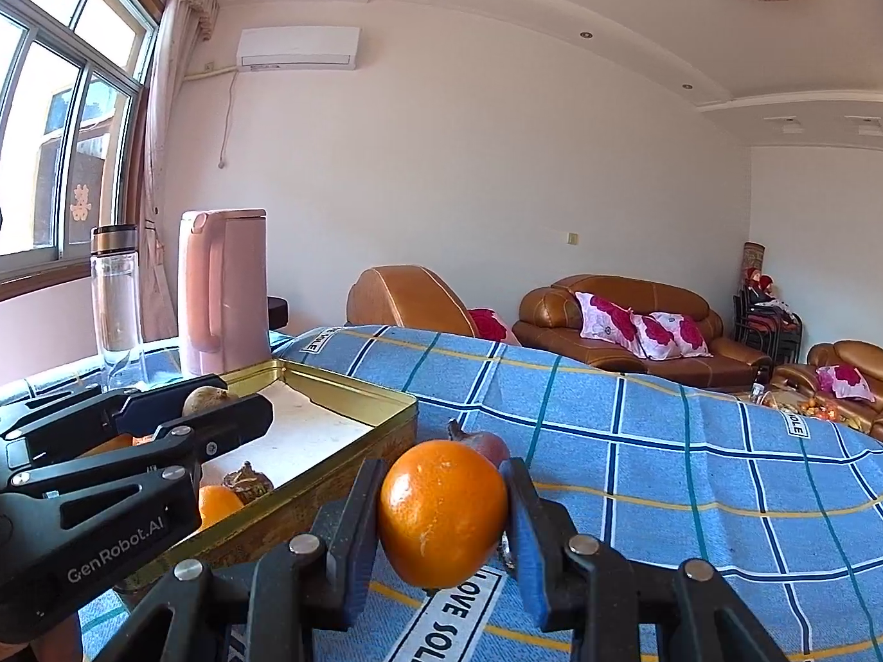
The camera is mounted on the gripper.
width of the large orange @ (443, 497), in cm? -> 3.3 centimeters
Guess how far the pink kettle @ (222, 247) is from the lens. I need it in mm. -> 405 millimeters
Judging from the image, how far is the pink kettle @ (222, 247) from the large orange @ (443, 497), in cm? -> 44.2 centimeters
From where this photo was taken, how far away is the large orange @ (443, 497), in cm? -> 9.2 centimeters
